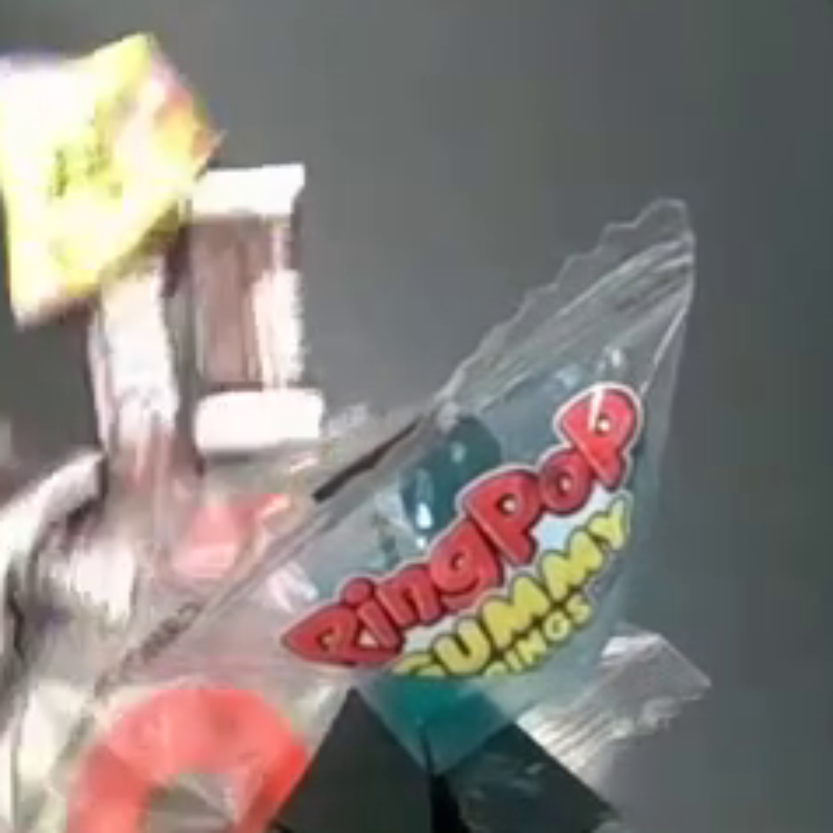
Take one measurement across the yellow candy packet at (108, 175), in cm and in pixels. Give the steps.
Real span ≈ 5.7 cm
Endpoints: (1, 193), (208, 159)
Span in pixels = √((208 - 1)² + (193 - 159)²) = 210 px
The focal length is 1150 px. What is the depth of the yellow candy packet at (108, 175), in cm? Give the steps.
Depth = focal length · real span / span in pixels = 1150 · 5.7 / 210 = 31.2 cm
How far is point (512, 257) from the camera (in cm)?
30.9
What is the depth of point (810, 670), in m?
0.282
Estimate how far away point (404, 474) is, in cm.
8.8
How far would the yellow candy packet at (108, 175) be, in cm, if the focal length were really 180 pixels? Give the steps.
Depth = focal length · real span / span in pixels = 180 · 5.7 / 210 = 4.9 cm
